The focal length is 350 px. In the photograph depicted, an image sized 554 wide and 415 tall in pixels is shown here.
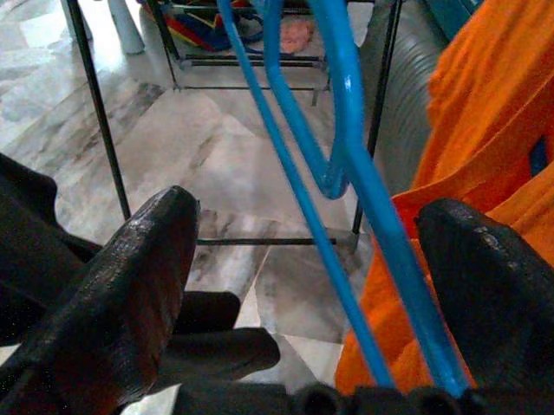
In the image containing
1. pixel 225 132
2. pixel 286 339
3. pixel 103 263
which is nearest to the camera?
pixel 103 263

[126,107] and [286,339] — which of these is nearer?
[286,339]

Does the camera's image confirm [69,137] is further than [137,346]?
Yes

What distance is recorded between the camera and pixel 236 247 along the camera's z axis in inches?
34.17

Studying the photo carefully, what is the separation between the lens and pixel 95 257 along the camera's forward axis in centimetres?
6.7

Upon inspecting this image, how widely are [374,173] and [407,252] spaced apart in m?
0.025

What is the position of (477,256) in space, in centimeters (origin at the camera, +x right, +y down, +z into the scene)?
(4.2, 1.0, 7.3)

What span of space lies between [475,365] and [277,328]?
0.718 m

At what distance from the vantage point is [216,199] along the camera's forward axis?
939 millimetres

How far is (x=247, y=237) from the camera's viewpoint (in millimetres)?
878

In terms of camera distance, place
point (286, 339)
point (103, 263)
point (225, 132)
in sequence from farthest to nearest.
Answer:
point (225, 132)
point (286, 339)
point (103, 263)

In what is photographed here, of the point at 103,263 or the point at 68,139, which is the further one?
the point at 68,139

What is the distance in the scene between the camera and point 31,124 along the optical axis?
1107 millimetres

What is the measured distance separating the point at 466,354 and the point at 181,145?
3.421ft

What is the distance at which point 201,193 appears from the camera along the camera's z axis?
3.115 ft

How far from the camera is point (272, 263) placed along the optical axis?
838 mm

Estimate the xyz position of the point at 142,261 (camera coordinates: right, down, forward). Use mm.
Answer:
(-25, 10, 65)

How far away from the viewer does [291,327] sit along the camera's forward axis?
0.762m

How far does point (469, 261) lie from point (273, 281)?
2.487 feet

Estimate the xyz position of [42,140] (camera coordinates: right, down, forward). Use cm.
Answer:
(-71.3, -20.4, 106.9)

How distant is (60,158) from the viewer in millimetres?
1029

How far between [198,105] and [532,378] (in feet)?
3.838
